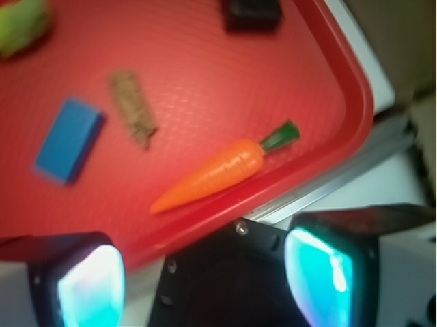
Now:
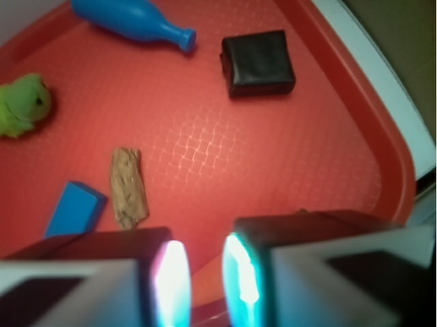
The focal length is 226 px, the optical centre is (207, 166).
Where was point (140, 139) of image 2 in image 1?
[141, 62]
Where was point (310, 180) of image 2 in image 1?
[290, 106]
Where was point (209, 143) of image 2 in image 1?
[207, 69]
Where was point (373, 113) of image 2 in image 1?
[342, 54]
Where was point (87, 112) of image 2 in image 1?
[86, 34]
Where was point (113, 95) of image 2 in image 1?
[113, 19]
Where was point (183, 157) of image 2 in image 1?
[183, 79]
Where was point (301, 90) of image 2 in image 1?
[285, 31]
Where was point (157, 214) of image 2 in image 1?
[159, 131]
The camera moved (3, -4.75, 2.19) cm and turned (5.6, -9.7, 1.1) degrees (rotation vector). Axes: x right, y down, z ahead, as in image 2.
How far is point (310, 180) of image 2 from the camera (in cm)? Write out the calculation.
Same point in image 1: (290, 106)
Lens distortion: small
Corrected for the turn = (290, 106) rotated by (-5.6, 9.7, -1.1) degrees = (333, 123)
Shift in y = 123 - 180 = -57 px
Pixels from centre = 123 - 166 = -43 px
Depth = (focal length · move down - pixels from centre · move ahead) / shift = (226 · (-4.75) - (-43) · 2.19) / (-57) = (-1073.5 - (-94.17)) / (-57) = -979.33 / (-57) = 17.2 cm
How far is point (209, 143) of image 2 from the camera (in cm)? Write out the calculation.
Same point in image 1: (207, 69)
Lens distortion: small
Corrected for the turn = (207, 69) rotated by (-5.6, 9.7, -1.1) degrees = (243, 93)
Shift in y = 93 - 143 = -50 px
Pixels from centre = 93 - 166 = -73 px
Depth = (focal length · move down - pixels from centre · move ahead) / shift = (226 · (-4.75) - (-73) · 2.19) / (-50) = (-1073.5 - (-159.87)) / (-50) = -913.63 / (-50) = 18.3 cm
